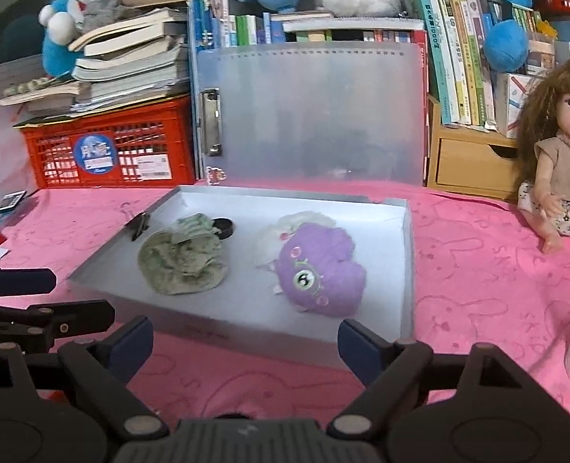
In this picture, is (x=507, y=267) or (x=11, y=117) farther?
(x=11, y=117)

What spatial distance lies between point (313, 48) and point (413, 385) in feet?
1.52

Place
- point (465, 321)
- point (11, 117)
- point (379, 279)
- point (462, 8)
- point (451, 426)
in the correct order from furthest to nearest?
point (11, 117) > point (462, 8) > point (379, 279) > point (465, 321) > point (451, 426)

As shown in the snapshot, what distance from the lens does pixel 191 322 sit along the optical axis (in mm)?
252

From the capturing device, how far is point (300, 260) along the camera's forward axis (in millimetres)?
282

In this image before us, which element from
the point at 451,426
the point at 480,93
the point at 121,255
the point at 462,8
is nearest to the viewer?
the point at 451,426

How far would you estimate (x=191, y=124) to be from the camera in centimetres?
53.6

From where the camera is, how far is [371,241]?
0.38 metres

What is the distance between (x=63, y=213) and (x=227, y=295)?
1.203 ft

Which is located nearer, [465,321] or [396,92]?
[465,321]

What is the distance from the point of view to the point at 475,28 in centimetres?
42.5

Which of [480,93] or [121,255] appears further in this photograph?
[480,93]

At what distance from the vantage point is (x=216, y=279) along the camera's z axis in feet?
1.07

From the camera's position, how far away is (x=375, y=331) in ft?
0.86

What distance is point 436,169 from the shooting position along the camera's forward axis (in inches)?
19.24

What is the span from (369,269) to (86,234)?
14.23 inches

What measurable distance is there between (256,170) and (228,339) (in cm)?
31.4

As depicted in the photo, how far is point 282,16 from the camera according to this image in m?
0.46

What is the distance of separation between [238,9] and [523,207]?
0.48 metres

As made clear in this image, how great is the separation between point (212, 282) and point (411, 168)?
0.32 m

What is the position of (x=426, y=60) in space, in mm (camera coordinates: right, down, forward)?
(196, -228, 418)

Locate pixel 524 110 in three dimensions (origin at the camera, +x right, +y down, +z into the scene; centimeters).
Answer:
(34.1, -16.9, 40.2)

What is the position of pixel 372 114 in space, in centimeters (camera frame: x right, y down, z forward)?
(12.1, -15.9, 46.3)
